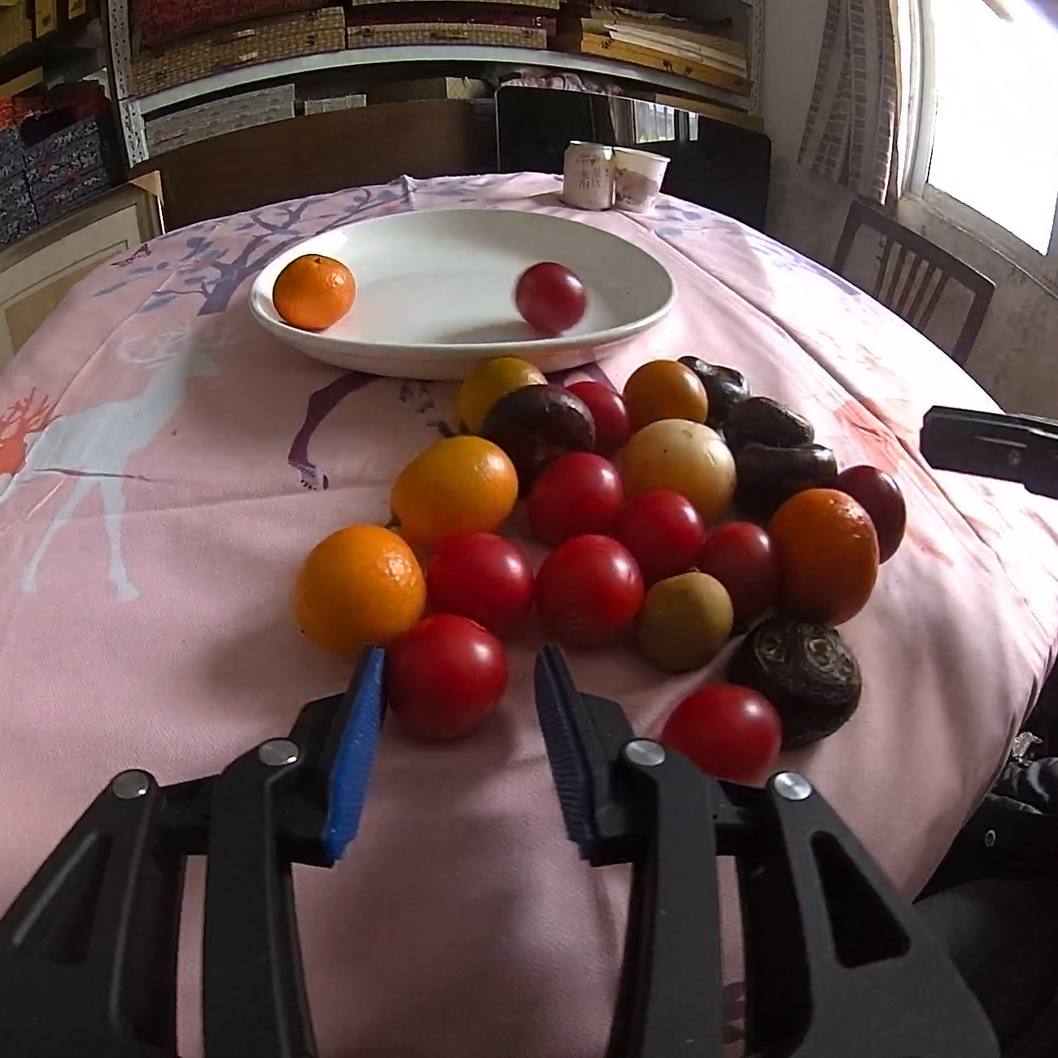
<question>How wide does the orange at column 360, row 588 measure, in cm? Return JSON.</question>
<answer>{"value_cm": 3.6}</answer>
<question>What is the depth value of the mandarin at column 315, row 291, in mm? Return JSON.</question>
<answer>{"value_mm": 243}</answer>
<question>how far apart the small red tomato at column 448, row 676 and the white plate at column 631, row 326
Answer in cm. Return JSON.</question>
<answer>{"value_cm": 17.8}</answer>
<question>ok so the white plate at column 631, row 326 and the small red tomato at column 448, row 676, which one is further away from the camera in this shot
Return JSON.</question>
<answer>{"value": "white plate"}</answer>
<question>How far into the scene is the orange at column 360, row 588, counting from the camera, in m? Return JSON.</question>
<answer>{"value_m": 0.122}</answer>
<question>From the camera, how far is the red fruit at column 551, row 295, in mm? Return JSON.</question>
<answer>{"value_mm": 235}</answer>
